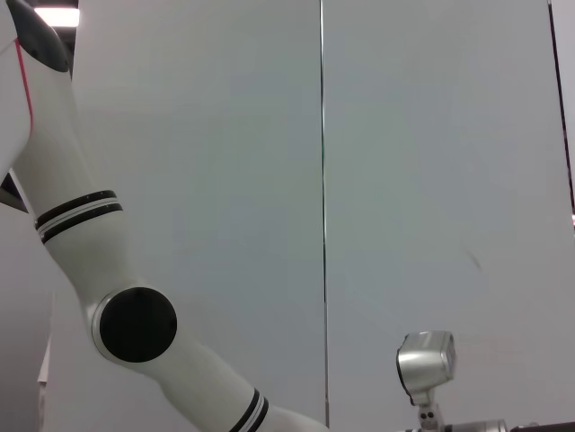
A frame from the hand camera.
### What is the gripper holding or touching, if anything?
No gripper or held object is visible

### How far back from the lens is the grey panelled wall at pixel <404, 180>?
About 89.7 cm

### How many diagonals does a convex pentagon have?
A convex pentagon has five diagonals.

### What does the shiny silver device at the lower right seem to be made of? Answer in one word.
Metal

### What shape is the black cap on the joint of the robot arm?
The black cap is round, like a disc.

